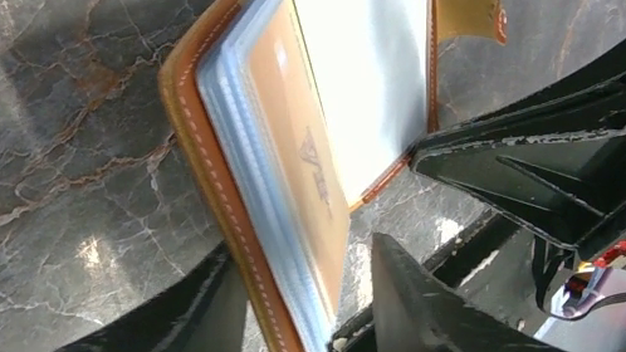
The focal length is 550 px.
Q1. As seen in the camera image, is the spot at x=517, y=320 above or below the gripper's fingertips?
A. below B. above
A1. A

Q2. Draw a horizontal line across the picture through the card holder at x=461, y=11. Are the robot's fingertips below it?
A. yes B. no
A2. A

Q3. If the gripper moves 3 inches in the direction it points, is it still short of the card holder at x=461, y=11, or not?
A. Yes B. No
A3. A

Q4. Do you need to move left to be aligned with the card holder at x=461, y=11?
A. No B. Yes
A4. A

